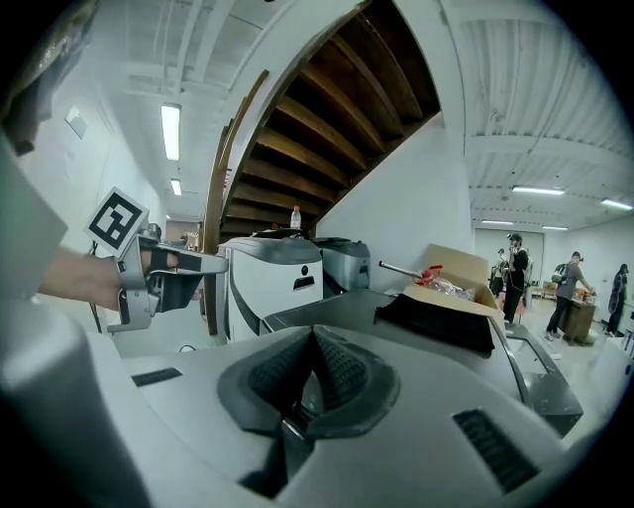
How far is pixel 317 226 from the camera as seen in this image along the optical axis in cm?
209.0

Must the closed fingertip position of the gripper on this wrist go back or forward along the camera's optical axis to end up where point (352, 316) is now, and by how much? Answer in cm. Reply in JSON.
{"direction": "forward", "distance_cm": 32.4}

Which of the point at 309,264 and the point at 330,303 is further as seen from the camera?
the point at 309,264

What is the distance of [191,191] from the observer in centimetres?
335.0

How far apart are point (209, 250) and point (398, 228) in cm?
190.4

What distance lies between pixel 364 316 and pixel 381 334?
108mm

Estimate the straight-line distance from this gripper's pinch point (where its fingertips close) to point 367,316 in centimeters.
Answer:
39.4

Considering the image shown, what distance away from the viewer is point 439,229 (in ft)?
3.742

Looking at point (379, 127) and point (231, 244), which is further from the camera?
point (379, 127)

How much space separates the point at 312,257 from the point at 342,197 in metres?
1.222

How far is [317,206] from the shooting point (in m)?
1.952

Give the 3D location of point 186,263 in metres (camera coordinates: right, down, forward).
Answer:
(-0.168, 0.015, 0.158)

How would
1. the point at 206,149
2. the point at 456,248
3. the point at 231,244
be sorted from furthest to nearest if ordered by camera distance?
1. the point at 206,149
2. the point at 456,248
3. the point at 231,244

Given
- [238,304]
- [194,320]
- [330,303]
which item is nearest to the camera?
[330,303]

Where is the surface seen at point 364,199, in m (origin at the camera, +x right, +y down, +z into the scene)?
(0.538, -0.586, 1.607)

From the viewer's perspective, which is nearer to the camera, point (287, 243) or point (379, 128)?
point (287, 243)

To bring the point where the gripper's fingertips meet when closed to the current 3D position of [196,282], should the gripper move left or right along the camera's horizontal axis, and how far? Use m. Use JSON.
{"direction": "left", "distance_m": 0.175}

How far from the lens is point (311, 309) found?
1.540ft

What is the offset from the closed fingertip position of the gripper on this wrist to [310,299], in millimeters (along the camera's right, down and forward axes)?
(-27, 216, 718)

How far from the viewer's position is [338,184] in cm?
160.3

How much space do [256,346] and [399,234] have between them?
1594 millimetres

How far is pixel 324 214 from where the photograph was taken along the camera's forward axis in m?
1.989

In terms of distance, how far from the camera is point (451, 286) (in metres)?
0.684

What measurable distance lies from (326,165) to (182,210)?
555.6 centimetres

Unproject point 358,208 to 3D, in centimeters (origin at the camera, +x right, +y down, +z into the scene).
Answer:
(48.1, -49.6, 166.8)

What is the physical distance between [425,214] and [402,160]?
61.0cm

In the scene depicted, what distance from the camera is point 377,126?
1120 mm
